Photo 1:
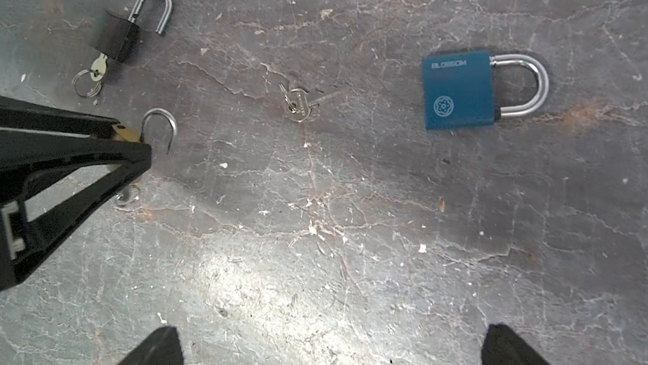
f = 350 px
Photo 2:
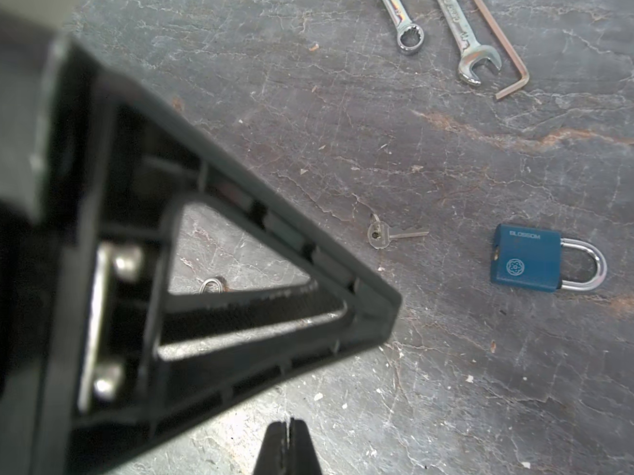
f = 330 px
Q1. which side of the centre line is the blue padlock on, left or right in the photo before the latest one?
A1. Right

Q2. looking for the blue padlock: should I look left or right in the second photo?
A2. Right

